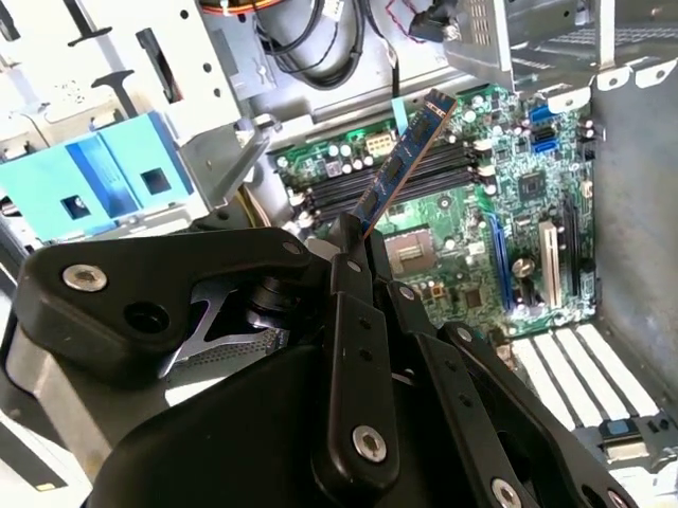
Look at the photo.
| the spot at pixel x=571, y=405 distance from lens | 0.340 metres |
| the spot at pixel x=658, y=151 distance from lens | 0.257 metres |
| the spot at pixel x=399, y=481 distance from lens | 0.067 metres |
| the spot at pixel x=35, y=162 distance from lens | 0.185 metres |
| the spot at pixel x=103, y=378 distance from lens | 0.066 metres |
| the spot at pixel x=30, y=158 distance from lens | 0.184 metres |
